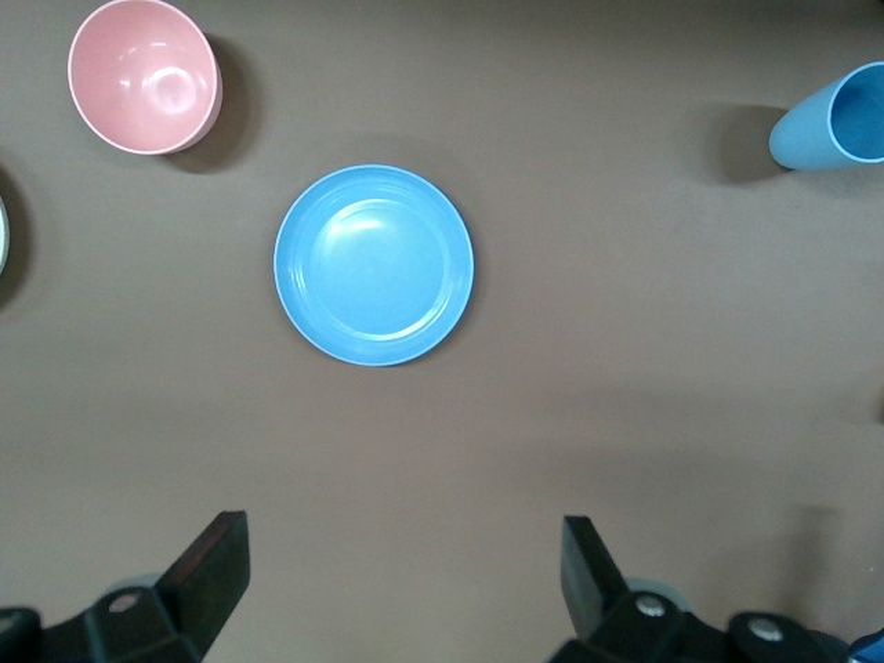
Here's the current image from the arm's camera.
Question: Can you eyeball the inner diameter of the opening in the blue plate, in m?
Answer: 0.186

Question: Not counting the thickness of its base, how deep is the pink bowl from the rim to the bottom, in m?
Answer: 0.042

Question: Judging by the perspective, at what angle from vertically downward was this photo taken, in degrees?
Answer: 8

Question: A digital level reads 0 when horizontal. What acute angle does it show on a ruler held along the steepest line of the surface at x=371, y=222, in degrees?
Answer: 1

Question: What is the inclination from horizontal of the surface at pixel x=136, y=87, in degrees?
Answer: 22

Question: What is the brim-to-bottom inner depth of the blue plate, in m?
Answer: 0.014

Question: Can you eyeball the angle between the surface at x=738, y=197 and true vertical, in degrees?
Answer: 90

